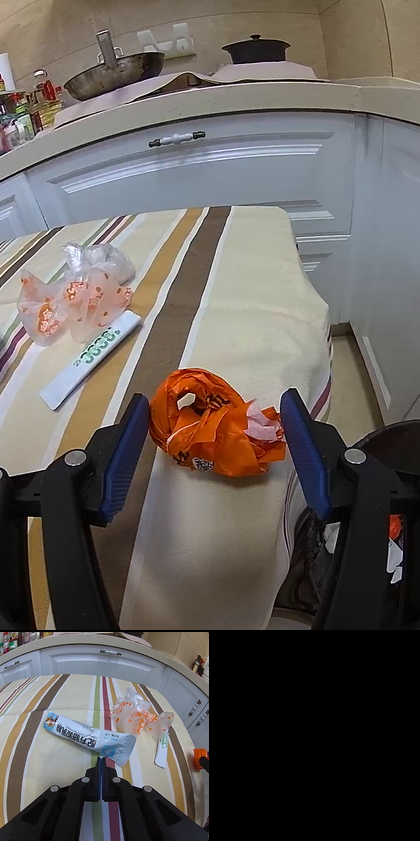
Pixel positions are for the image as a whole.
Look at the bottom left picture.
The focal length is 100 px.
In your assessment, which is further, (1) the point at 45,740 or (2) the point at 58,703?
(2) the point at 58,703

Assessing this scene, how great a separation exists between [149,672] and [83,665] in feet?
1.437

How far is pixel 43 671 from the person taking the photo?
0.403 m

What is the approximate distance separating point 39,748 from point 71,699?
0.419 feet

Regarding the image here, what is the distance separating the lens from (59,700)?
0.631ft

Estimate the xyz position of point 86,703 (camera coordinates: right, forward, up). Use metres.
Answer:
(-0.037, 0.197, 0.069)

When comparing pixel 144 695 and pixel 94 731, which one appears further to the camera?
pixel 144 695

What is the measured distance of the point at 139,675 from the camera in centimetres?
54.3

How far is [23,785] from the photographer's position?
0.283ft

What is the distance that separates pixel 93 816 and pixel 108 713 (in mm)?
168

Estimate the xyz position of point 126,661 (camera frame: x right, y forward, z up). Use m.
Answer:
(0.136, 0.454, 0.443)

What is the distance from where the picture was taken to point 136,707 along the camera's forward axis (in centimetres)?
17.4

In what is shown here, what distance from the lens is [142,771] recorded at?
5.04 inches

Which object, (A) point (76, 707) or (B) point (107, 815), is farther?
(A) point (76, 707)

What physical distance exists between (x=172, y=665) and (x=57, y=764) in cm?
76.2

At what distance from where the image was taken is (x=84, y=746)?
12.6 centimetres

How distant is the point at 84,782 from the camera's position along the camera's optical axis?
7.2cm
